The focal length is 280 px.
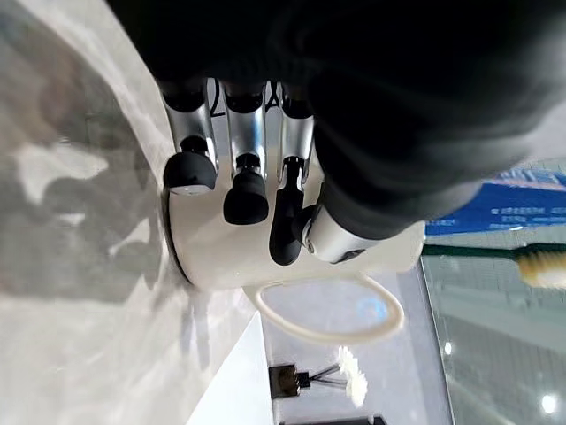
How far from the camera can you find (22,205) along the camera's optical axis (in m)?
0.06

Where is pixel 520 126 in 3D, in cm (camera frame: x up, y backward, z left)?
(1.7, -4.5, -3.8)

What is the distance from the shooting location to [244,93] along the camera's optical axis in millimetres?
114

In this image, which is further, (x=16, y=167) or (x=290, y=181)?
(x=290, y=181)

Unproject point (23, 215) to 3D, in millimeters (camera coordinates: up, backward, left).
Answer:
(3, -62, 60)

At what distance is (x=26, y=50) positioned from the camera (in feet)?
0.22

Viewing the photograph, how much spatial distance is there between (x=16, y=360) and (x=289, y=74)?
3.37 inches

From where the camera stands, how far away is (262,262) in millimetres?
154

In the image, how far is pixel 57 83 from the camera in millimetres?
76

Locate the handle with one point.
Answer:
(327, 312)

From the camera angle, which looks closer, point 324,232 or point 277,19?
point 277,19

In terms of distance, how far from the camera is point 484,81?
0.04 metres

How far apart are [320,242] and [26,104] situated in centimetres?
9.1

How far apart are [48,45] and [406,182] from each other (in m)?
0.10

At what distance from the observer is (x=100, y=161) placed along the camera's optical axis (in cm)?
9.1

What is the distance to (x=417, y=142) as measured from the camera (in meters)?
0.05

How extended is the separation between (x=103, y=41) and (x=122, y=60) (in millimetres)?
13

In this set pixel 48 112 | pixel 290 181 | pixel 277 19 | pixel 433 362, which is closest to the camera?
pixel 277 19
